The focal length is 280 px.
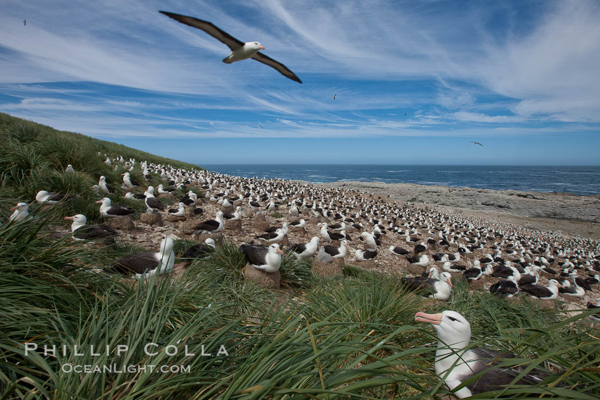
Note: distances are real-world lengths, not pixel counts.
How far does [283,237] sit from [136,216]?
5040 millimetres

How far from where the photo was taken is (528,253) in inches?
752

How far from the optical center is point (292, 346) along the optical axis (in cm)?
208

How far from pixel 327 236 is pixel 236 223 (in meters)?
4.32

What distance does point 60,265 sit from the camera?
2895mm

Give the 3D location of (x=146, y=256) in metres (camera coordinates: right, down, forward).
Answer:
(-2.84, 1.04, 5.11)

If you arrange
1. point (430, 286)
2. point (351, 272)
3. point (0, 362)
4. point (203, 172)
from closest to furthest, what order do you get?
1. point (0, 362)
2. point (430, 286)
3. point (351, 272)
4. point (203, 172)

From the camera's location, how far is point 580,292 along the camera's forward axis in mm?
12023

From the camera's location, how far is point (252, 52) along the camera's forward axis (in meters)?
6.30

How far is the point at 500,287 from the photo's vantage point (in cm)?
920

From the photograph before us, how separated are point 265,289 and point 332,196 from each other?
1060 inches

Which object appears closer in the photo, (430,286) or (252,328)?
(252,328)

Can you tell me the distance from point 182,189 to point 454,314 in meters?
16.4

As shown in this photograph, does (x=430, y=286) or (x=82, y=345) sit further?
(x=430, y=286)

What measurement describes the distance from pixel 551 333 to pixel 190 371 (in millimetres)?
3608

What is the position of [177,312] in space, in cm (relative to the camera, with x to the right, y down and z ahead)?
(-120, 110, 271)

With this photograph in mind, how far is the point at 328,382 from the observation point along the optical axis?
1725 millimetres

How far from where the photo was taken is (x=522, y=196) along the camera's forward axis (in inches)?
1855

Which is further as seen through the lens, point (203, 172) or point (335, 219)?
point (203, 172)

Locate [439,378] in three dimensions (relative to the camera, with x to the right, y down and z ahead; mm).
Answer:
(1156, 1479, 2293)

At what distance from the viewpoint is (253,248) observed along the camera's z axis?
5.72 meters

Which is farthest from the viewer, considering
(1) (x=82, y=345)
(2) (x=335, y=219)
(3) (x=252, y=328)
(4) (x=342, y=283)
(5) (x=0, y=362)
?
(2) (x=335, y=219)

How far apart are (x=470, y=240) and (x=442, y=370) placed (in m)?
21.2
